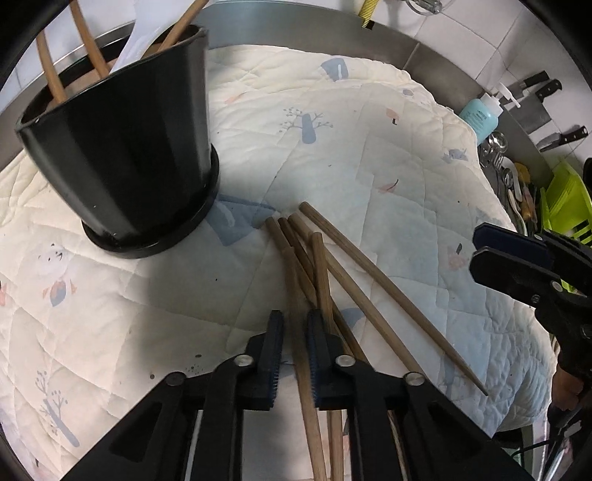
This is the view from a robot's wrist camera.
* **the quilted cloth at (370, 155) z-depth:** 19.8 centimeters
* **closer: the point at (154, 339) or the point at (379, 338):** The point at (154, 339)
* **the point at (459, 185) farther than the point at (310, 280) by:** 8.5 centimeters
* **the point at (155, 358) depth value:** 10.2 centimeters
* **shallower of the point at (278, 171) and the point at (444, 195):** The point at (278, 171)
* **line length the quilted cloth at (370, 155) to the point at (278, 171):** 9.8 centimeters
